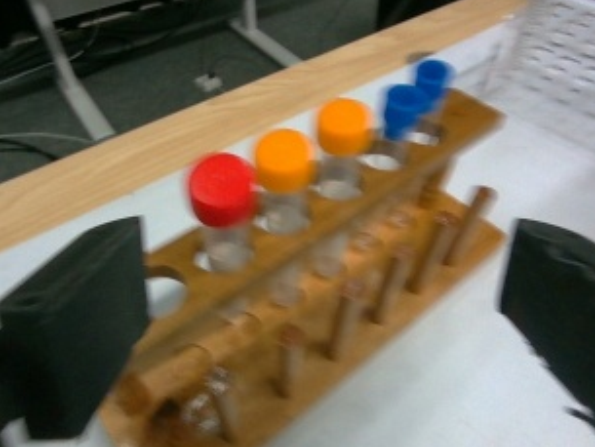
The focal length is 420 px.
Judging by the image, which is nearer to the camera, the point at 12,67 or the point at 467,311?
the point at 467,311

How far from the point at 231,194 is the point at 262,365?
11.2 centimetres

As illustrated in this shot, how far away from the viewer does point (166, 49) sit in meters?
1.715

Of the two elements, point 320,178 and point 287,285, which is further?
point 287,285

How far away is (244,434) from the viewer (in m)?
0.184

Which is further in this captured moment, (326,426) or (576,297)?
(326,426)

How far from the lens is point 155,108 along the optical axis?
144.0 centimetres

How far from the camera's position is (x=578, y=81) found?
12.66 inches

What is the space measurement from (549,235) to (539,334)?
0.018 metres

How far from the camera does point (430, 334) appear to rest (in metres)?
0.235

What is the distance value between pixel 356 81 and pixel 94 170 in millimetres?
271

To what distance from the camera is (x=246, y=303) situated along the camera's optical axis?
0.733ft

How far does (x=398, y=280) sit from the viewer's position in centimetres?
19.2

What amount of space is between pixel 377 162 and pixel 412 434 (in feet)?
0.422

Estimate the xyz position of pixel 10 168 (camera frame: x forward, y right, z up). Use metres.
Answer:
(1.236, -0.860, 0.164)

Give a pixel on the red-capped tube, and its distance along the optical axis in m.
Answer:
(223,211), 0.123 m

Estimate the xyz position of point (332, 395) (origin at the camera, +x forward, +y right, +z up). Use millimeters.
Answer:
(212, 17, -86)

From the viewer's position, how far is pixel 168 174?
1.137ft
